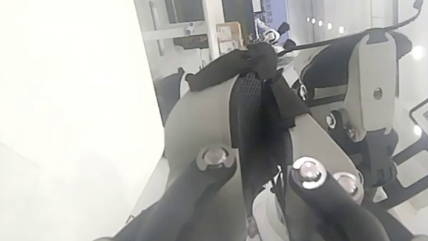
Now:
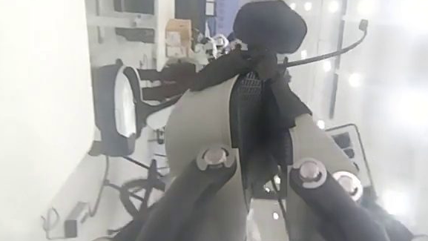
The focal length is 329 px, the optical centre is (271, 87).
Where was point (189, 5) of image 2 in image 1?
[236, 5]
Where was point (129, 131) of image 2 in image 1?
hidden
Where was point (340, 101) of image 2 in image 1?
[405, 77]
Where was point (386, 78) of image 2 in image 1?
out of view
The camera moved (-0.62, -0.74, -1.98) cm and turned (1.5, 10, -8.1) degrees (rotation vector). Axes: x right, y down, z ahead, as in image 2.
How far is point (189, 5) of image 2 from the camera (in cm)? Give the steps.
In image 1: (236, 5)
Lens distortion: small
With the camera's turn undone = (236, 5) rotated by (-1.5, -10, 8.1) degrees = (189, 3)
Parallax in y = 3 − 5 = -2 px, too small to triangulate
Estimated depth ≈ 309.1 cm
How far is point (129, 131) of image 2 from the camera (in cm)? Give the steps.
In image 1: hidden, so can't triangulate
Estimated depth ≈ 245.3 cm
